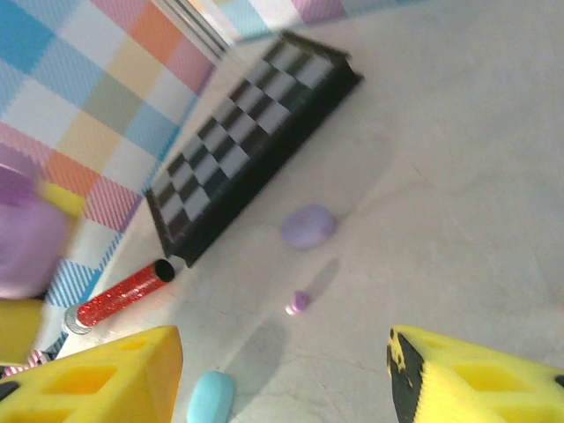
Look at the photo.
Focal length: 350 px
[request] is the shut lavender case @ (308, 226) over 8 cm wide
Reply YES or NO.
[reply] NO
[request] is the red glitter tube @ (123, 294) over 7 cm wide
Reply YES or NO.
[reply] NO
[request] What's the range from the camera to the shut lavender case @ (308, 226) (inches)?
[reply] About 14.4 in
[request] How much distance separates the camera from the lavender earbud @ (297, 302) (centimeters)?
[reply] About 34.9 cm
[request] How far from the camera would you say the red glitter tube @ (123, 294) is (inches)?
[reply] About 20.4 in
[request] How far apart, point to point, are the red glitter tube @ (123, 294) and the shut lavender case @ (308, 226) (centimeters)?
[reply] About 32.4 cm
